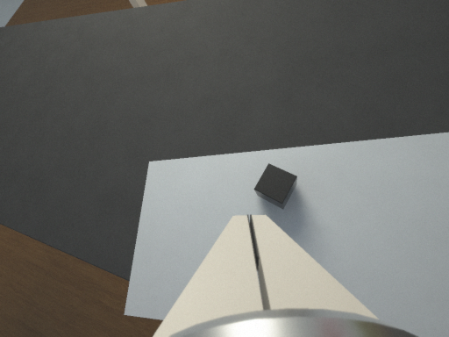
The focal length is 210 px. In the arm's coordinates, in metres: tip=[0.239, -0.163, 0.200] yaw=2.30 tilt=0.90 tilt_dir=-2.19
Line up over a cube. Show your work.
Cube: at (275, 185)
Spot straight below the gripper: (273, 237)
Gap right in the image: about 0.010 m
Gap up in the image: about 0.054 m
Image right, in the arm's axes = (cos(yaw), sin(yaw)) = (cos(2.30), sin(2.30)) = (-0.666, 0.746)
Image up, in the arm's axes = (-sin(yaw), cos(yaw)) = (-0.746, -0.666)
Move = gap right * image right + gap up * image up = 0.010 * (-0.666, 0.746) + 0.054 * (-0.746, -0.666) = (-0.047, -0.029) m
New position = tip + move = (0.239, -0.163) + (-0.047, -0.029) = (0.192, -0.192) m
Distance to move = sqrt((-0.047)^2 + (-0.029)^2) = 0.055 m
Lined up to begin with (within 0.02 m)? 0.055 >= 0.02, so no
